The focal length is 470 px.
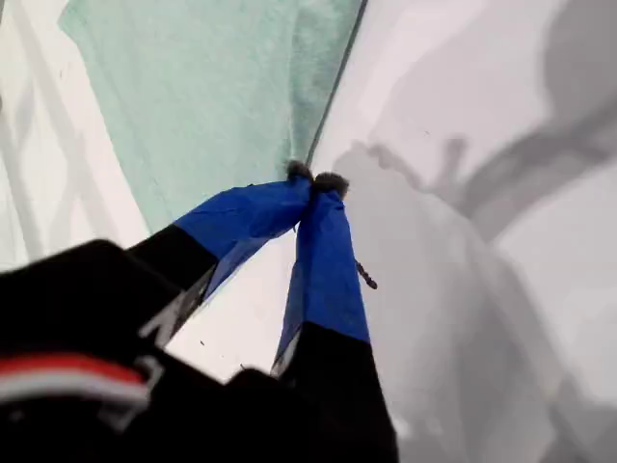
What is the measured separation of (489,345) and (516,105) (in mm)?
100

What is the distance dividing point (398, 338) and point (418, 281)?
0.106 feet

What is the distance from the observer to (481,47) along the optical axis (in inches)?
7.59

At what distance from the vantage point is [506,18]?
0.606 feet

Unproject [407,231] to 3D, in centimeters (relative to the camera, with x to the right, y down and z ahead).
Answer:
(4.9, 0.0, 22.6)

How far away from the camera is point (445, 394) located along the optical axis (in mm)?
220

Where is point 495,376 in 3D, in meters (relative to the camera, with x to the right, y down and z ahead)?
(0.081, 0.062, 0.203)

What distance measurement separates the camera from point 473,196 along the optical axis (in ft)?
0.660

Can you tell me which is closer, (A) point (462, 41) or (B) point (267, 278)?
(A) point (462, 41)

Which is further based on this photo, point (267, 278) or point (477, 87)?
point (267, 278)

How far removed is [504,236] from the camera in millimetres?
195

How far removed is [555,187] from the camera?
7.06 inches

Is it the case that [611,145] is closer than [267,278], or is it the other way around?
[611,145]

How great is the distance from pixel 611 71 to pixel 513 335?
105mm

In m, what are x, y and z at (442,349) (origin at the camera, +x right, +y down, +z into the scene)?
(0.063, 0.055, 0.219)

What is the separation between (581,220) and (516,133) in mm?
41

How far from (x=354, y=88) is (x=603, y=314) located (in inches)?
5.80

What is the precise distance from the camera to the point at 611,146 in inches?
6.51

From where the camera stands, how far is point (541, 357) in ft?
0.621

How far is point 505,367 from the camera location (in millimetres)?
200

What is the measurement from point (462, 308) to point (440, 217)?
4.1 cm
